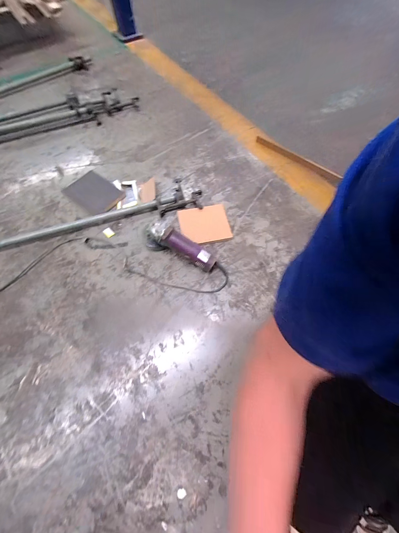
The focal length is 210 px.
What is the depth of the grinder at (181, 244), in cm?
74.2
